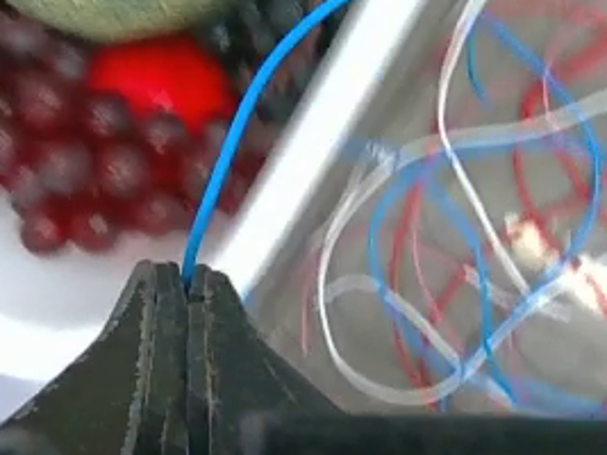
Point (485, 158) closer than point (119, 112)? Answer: no
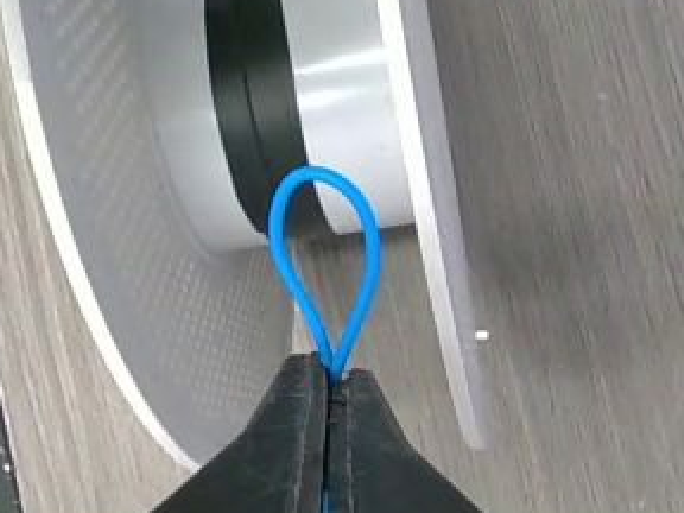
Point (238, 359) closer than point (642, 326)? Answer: yes
